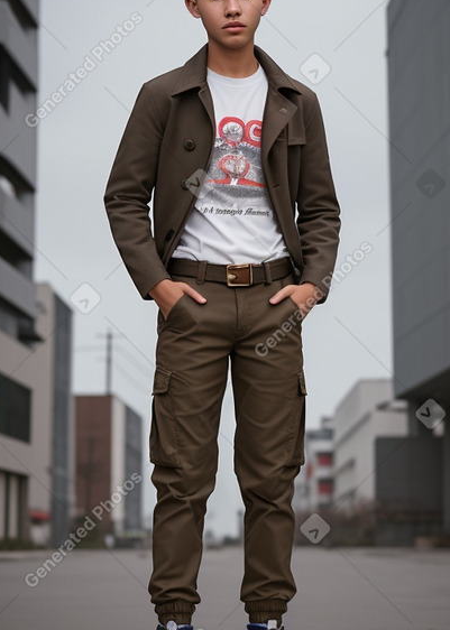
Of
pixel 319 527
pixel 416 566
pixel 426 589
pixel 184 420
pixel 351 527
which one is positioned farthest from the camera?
pixel 351 527

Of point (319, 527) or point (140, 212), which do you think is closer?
point (140, 212)

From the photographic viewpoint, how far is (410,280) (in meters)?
41.3

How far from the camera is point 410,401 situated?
44.9m

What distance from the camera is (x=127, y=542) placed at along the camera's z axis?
2545 inches

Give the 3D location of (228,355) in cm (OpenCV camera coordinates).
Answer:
(1, 12, 366)

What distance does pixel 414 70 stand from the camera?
40845 mm

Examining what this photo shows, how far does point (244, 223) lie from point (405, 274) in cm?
3887

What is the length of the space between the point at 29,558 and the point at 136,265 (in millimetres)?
24617

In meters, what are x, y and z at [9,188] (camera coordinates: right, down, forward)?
(-7.63, -4.47, 42.33)

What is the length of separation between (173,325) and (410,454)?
4187cm

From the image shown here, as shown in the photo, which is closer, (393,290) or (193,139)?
(193,139)

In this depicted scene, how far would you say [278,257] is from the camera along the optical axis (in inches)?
147

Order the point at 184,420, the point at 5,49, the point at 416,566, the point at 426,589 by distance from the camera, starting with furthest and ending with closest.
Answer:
the point at 5,49, the point at 416,566, the point at 426,589, the point at 184,420

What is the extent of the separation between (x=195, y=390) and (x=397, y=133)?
134 feet

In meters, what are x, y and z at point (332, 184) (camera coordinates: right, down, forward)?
(0.36, -0.43, 3.96)

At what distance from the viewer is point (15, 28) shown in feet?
129

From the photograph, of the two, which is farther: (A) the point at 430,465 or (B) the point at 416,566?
(A) the point at 430,465

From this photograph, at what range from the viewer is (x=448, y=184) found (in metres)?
35.9

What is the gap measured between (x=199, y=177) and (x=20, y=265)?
40338 millimetres

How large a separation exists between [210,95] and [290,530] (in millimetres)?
1369

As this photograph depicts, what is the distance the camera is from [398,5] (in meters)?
43.6

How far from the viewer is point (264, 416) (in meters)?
3.62
